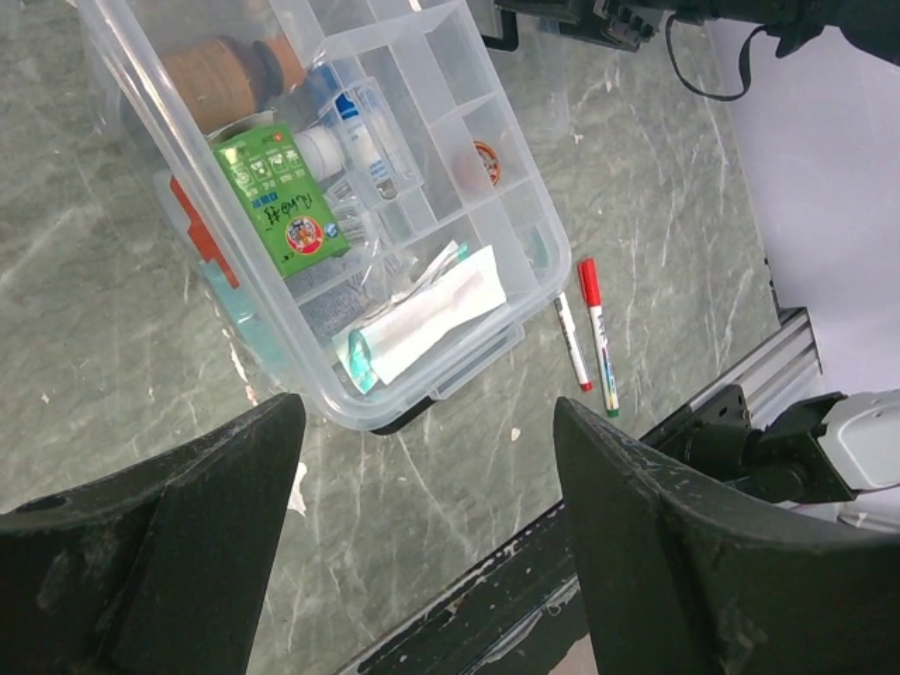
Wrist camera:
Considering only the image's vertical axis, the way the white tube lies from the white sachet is up.
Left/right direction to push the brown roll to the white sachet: right.
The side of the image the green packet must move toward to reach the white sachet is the right.
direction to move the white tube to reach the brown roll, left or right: left
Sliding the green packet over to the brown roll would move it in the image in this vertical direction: up.
